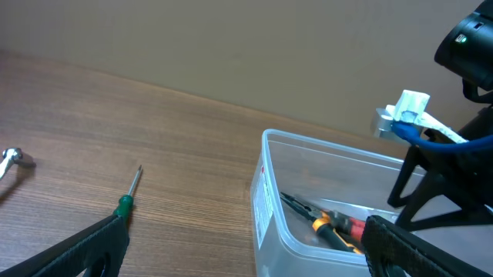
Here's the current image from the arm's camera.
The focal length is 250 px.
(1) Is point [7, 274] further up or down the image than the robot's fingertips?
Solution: In the image, point [7, 274] appears further down.
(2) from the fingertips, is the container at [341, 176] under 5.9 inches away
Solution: no
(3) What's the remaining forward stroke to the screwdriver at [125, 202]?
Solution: 14.5 centimetres in the pointing direction.
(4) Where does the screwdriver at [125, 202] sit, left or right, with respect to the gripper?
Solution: Left!
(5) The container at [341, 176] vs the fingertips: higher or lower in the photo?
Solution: In the photo, the container at [341, 176] appears higher than the fingertips.
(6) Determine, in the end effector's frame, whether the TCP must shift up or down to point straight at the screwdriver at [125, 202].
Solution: You'd move down.
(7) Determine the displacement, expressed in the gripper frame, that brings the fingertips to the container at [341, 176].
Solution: The gripper should go 14.4 centimetres right, 14.6 centimetres down and 24.6 centimetres forward.
